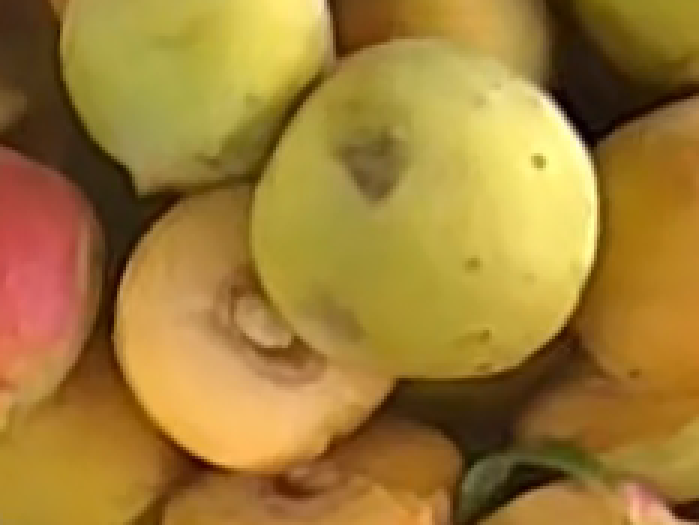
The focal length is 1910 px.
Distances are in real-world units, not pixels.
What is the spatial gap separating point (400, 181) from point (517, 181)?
2.3 cm

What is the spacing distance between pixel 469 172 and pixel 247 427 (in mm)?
75

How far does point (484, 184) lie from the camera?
381mm

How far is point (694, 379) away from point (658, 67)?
0.237ft

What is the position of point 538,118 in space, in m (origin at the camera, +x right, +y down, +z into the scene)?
(0.038, -0.030, 0.397)

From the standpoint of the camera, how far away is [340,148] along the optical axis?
38.7cm

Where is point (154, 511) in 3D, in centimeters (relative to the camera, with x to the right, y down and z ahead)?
(-4.2, 5.4, 41.4)

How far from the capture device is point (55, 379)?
407 mm

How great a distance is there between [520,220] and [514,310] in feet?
0.062

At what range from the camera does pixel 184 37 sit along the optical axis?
393 mm

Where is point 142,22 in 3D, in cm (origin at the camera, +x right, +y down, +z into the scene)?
(-4.3, -5.0, 39.4)

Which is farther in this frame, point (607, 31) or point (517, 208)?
point (607, 31)

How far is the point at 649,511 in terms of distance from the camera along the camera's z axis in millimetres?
393

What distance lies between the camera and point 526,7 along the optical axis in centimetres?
44.0

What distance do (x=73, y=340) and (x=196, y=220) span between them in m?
0.037

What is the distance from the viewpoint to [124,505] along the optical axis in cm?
41.3

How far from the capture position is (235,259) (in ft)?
1.341

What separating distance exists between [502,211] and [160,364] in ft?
0.264

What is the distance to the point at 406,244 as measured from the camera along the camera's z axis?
383 mm
